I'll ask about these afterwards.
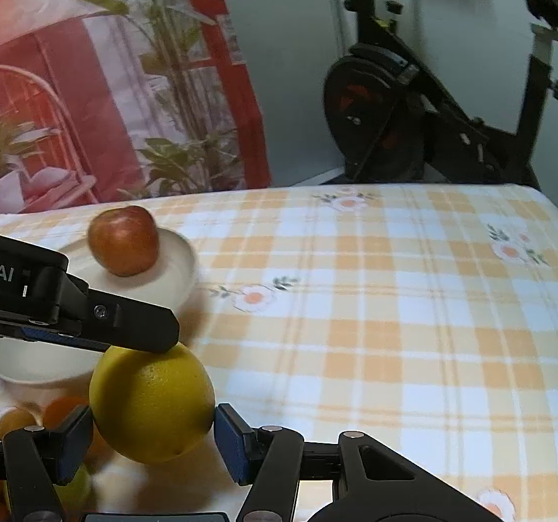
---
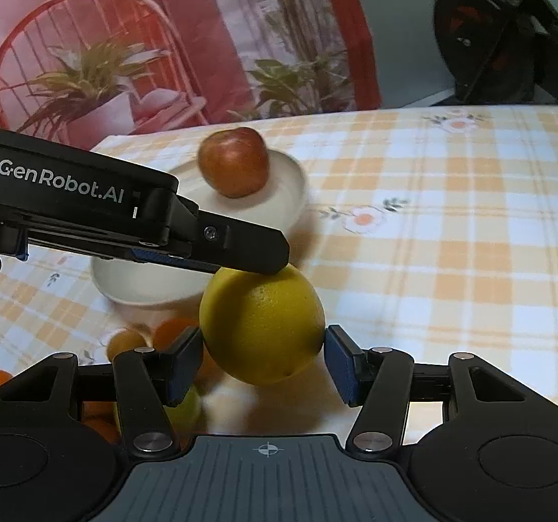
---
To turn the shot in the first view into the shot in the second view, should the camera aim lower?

Yes.

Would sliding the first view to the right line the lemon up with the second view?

Yes.

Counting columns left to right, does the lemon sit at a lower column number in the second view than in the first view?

No.

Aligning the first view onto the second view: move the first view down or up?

Up.

